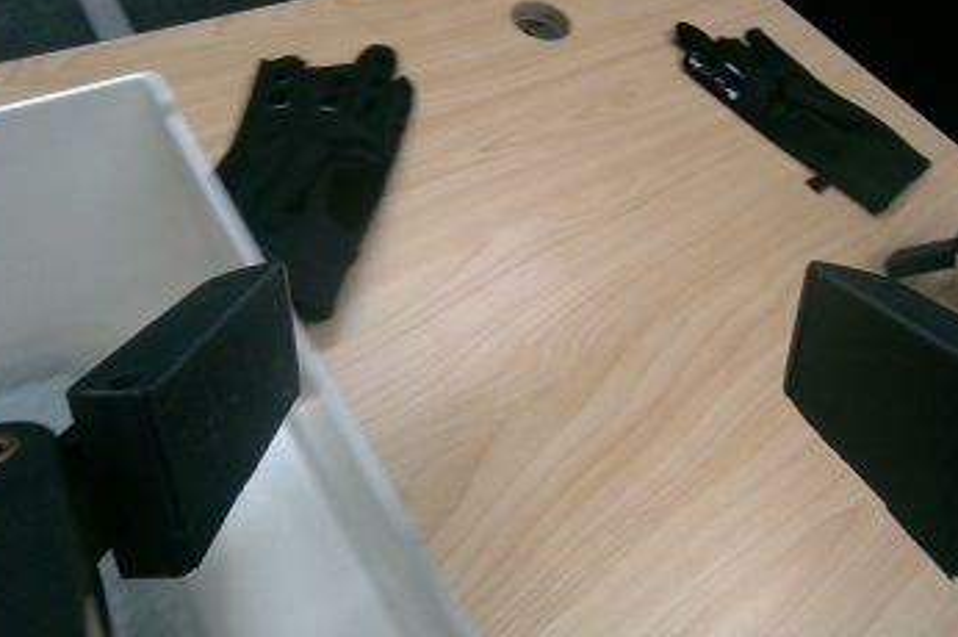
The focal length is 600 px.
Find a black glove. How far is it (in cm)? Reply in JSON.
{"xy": [820, 128], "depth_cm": 44.9}
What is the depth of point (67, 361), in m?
0.235
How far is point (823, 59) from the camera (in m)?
0.527
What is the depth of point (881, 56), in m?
0.658
